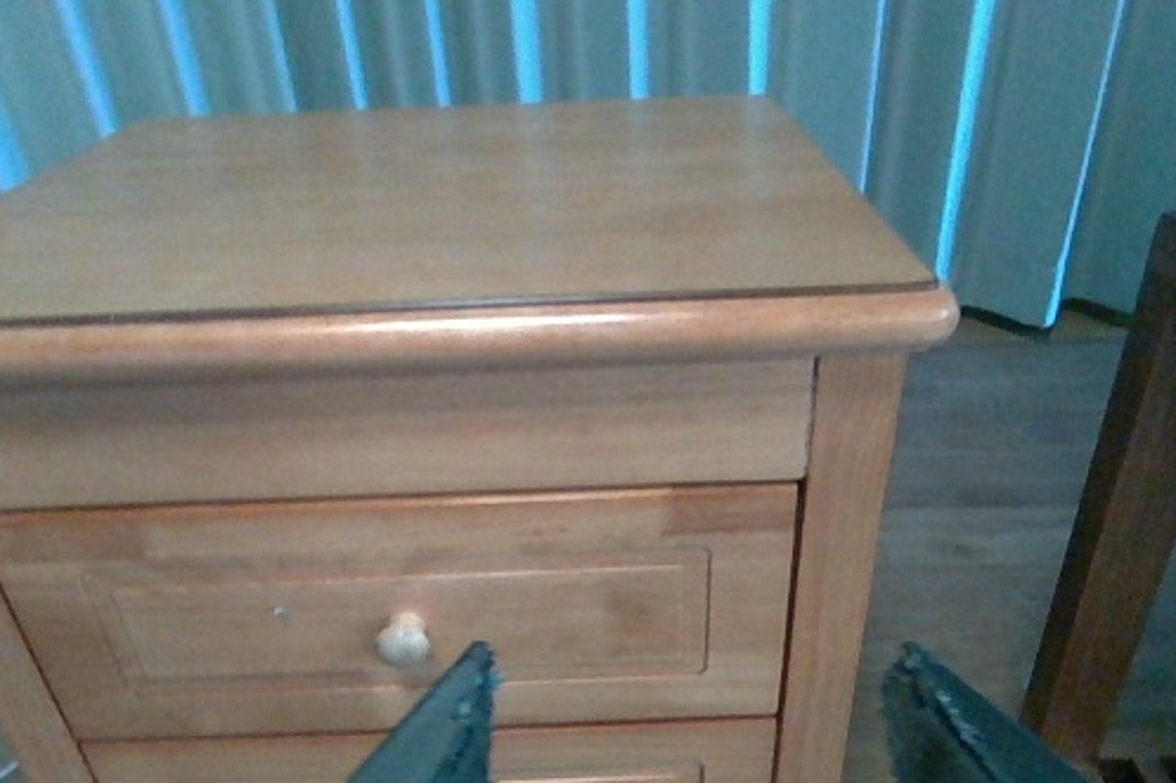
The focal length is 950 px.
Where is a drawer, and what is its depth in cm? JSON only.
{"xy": [183, 620], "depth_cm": 46.0}
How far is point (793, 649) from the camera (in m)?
0.482
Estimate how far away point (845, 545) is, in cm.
44.6
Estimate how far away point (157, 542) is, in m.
0.435
